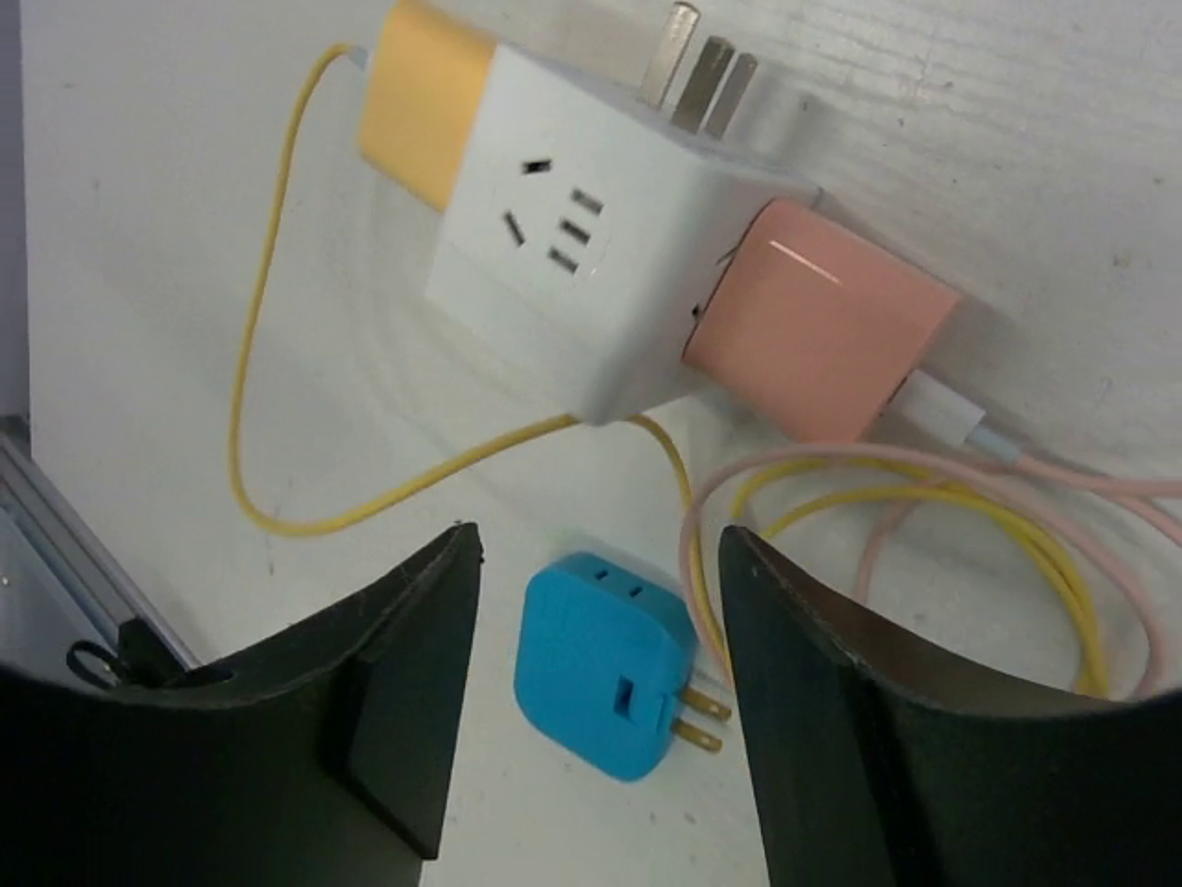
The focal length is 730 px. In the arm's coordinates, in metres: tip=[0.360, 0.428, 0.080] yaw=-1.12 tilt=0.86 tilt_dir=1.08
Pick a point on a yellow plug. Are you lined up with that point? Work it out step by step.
Yellow plug: pixel (429, 69)
Going straight down, the gripper lands at: (732, 478)
Error right in the picture ≈ -0.054 m
Error up in the picture ≈ 0.100 m
Picture right, in the arm's axes = (cos(yaw), sin(yaw)) = (cos(-1.12), sin(-1.12)) = (0.436, -0.900)
Picture up, in the arm's axes = (-sin(yaw), cos(yaw)) = (0.900, 0.436)
Move = error right × picture right + error up × picture up = -0.054 × (0.436, -0.900) + 0.100 × (0.900, 0.436) = (0.066, 0.092) m
Goal = tip + move = (0.360, 0.428) + (0.066, 0.092) = (0.426, 0.520) m
Length of the move = √(0.066² + 0.092²) = 0.113 m
Lined up (within 0.02 m)? 0.113 ≥ 0.02, so no
